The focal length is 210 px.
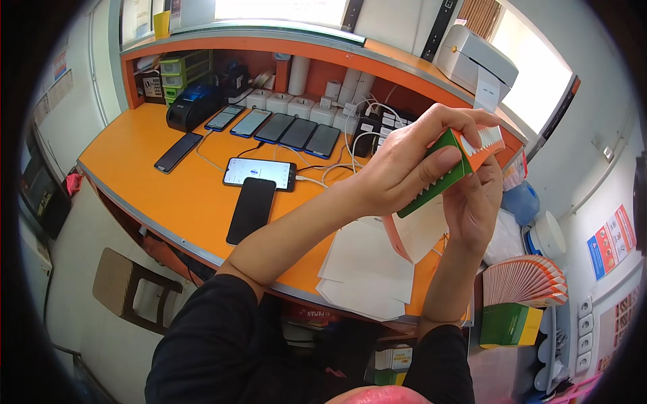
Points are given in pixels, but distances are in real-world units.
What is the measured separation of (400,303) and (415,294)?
0.051 m

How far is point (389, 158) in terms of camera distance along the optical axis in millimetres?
146

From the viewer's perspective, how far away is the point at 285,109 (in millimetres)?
629

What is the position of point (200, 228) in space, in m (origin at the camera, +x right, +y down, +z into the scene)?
(-0.272, 0.050, 0.349)

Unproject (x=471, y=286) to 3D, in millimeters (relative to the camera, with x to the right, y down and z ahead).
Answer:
(198, 123, 238)

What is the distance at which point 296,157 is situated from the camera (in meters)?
0.526

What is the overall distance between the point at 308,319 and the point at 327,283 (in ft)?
1.687

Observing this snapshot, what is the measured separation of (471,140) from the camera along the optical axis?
0.114 metres

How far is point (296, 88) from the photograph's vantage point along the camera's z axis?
68.2 centimetres

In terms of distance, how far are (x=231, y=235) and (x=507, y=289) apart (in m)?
0.635

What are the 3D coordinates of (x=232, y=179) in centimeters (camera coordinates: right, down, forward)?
(-23.7, -5.4, 42.9)

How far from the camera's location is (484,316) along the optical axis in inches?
14.25

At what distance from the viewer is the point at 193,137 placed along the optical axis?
1.586 ft

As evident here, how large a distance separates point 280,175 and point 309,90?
42.6 centimetres

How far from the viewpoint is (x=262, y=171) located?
457 millimetres

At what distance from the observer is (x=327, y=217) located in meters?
0.205
